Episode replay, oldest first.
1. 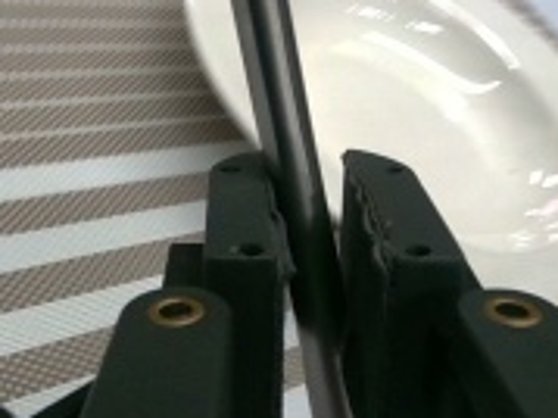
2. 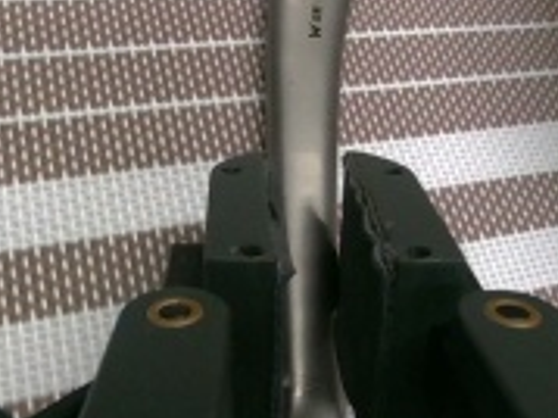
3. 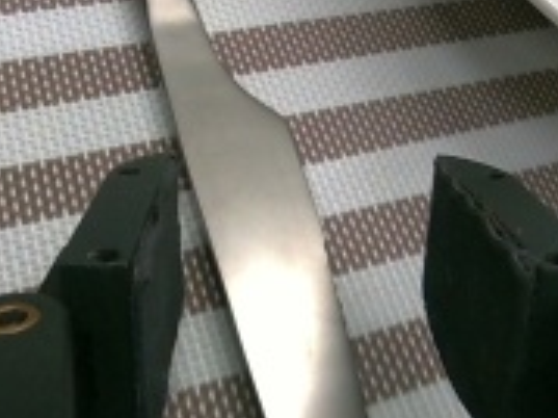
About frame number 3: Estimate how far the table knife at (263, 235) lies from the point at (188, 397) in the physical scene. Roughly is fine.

Best guess: 0.03 m.

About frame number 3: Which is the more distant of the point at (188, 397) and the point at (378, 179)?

The point at (378, 179), it's more distant.

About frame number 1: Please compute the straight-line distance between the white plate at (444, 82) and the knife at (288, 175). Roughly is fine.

Just about 0.24 m.

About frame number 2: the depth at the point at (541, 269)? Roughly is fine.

The camera is 0.13 m from the point at (541, 269).

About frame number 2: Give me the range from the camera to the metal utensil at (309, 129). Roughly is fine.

It's roughly 0.11 m from the lens.

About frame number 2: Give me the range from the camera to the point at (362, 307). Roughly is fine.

It's 0.09 m away.

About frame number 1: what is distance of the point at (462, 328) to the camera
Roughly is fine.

I'd say 0.07 m.

